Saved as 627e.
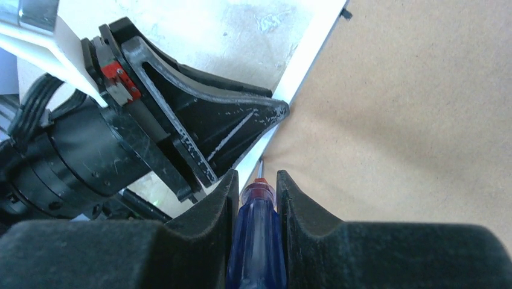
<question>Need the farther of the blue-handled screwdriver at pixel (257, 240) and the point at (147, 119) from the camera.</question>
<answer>the point at (147, 119)</answer>
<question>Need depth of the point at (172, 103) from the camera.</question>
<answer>approximately 14.1 cm</answer>
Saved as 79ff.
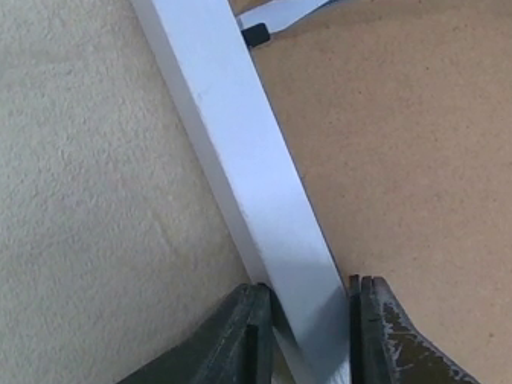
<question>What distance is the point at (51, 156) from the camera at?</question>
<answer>approximately 13.9 cm</answer>
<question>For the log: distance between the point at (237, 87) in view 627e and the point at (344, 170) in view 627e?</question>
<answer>approximately 11.0 cm</answer>
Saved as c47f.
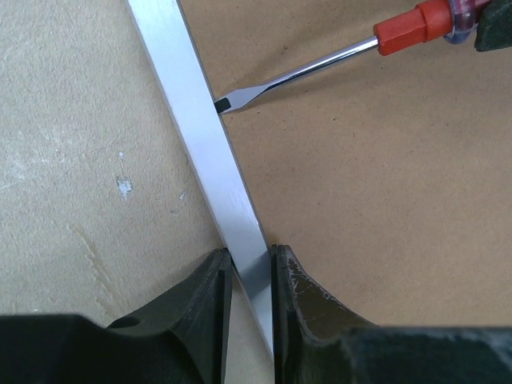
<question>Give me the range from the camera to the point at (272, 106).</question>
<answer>approximately 14.0 cm</answer>
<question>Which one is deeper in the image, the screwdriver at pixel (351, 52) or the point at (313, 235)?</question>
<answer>the point at (313, 235)</answer>
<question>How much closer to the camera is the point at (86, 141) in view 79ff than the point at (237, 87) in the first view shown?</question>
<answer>5.1 cm</answer>
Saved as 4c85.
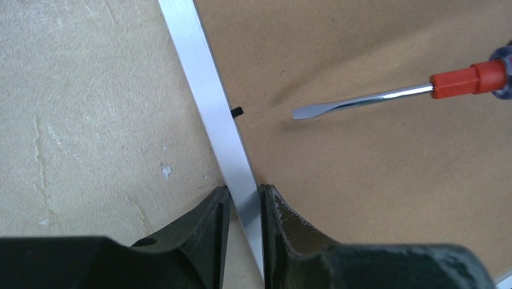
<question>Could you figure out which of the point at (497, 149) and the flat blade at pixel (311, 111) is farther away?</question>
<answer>the point at (497, 149)</answer>
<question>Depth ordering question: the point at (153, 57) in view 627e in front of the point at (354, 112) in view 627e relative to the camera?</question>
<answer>yes</answer>
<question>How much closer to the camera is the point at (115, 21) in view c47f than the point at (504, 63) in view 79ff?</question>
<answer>4.6 cm</answer>
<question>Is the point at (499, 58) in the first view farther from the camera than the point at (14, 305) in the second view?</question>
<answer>yes</answer>
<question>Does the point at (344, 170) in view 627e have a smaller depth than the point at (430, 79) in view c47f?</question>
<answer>no</answer>
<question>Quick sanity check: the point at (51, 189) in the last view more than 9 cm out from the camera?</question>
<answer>yes</answer>
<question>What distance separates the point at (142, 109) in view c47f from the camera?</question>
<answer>approximately 13.3 cm</answer>
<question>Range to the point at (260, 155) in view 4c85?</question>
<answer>approximately 15.0 cm</answer>
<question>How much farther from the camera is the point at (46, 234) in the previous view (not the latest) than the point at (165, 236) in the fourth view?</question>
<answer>5.5 cm</answer>
